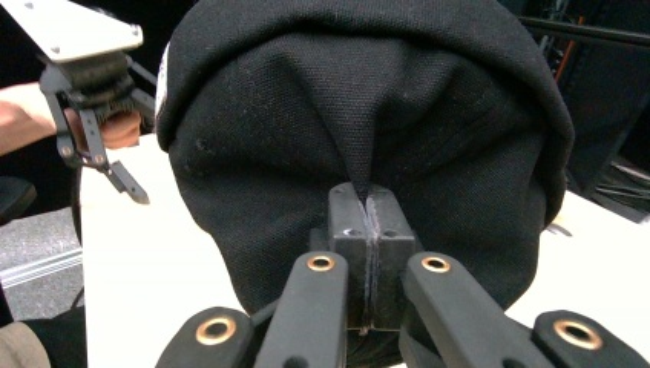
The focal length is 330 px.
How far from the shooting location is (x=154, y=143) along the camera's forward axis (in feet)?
1.972

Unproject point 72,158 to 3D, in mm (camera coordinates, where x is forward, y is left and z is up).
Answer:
(262, 200, 20)

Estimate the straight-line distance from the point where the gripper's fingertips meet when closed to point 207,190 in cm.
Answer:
5.5

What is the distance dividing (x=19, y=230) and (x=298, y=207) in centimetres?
175.0

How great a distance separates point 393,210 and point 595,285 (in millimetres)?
370

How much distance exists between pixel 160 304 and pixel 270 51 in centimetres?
32.3

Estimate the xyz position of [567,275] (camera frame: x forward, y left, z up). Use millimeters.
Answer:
(348, -256, -96)

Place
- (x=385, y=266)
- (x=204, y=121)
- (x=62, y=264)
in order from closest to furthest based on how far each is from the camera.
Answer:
(x=385, y=266), (x=204, y=121), (x=62, y=264)

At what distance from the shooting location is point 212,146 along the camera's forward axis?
107mm

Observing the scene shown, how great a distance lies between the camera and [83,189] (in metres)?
0.494

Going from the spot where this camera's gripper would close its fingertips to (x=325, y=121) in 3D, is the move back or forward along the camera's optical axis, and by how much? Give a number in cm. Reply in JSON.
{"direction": "back", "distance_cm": 2.2}

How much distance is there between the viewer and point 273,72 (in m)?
0.088

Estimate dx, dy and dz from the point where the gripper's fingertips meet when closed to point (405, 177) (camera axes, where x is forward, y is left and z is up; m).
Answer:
(0.002, -0.019, 0.009)

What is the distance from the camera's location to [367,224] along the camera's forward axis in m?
0.085

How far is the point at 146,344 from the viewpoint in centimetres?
29.7

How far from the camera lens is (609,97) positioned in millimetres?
938

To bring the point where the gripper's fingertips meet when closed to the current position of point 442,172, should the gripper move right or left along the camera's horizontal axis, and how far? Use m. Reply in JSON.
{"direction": "right", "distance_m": 0.033}

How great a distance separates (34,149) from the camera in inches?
41.57

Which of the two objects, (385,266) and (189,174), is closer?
(385,266)

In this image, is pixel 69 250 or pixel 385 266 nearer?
pixel 385 266

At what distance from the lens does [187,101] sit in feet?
0.376

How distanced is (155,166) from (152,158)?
3.0cm

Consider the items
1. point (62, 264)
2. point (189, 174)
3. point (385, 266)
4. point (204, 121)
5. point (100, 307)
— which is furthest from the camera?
point (62, 264)

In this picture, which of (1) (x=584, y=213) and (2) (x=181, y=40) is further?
(1) (x=584, y=213)

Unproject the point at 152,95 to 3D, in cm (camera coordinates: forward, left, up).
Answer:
(31.2, 16.2, 8.3)

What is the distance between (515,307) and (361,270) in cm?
31.3
